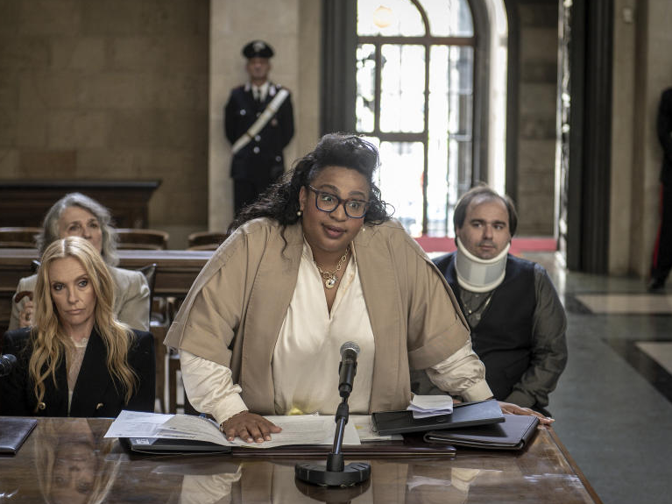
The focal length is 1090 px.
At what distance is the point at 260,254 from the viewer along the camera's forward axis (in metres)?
2.76

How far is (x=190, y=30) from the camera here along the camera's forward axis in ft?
37.3

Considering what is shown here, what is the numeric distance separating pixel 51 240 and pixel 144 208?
5.72 metres

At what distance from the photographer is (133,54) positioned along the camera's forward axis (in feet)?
37.3

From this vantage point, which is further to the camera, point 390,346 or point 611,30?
point 611,30

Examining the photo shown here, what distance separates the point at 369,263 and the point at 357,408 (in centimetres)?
38

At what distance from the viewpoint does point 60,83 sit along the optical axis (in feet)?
37.3

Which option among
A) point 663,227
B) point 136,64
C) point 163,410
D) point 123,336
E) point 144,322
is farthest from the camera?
point 136,64

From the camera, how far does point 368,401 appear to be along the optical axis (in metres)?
2.83

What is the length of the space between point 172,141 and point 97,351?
8.43 metres

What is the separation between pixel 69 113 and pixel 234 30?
101 inches

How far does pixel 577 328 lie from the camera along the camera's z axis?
7.50 m

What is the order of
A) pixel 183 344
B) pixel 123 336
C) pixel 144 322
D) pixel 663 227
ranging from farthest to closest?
pixel 663 227 > pixel 144 322 > pixel 123 336 > pixel 183 344

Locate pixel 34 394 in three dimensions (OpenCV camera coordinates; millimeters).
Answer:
(-893, 423, 3193)

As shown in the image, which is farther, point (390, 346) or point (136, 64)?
point (136, 64)

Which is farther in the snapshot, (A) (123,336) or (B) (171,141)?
(B) (171,141)

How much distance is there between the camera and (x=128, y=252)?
4.70m

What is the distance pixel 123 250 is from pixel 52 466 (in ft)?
9.83

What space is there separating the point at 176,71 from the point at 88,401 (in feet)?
28.1

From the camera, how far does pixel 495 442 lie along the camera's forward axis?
2476 mm

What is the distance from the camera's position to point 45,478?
227cm

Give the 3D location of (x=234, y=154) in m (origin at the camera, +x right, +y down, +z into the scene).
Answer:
(-0.91, -0.87, 9.73)

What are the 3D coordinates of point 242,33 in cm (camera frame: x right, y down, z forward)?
(-84, -196, 977)
